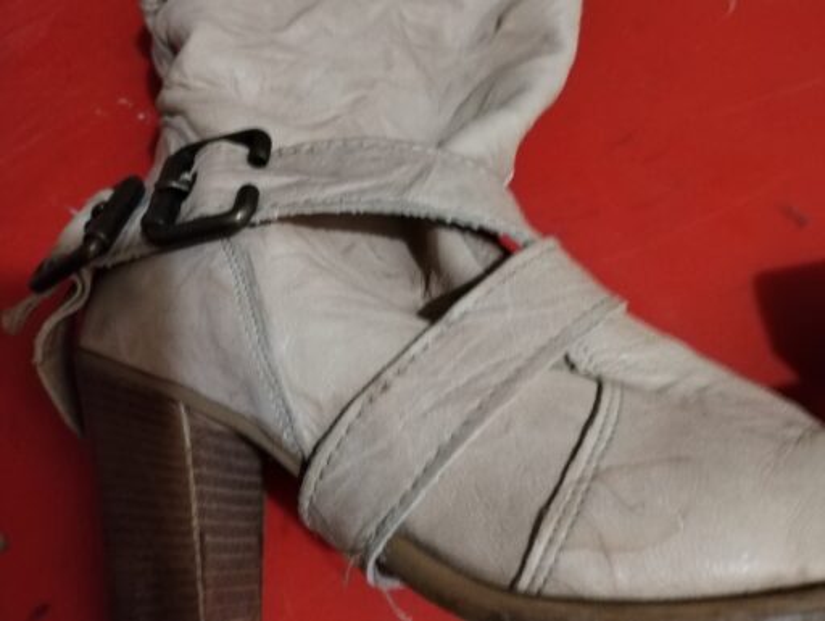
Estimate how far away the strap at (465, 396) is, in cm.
19.2
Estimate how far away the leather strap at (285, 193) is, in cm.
20.3
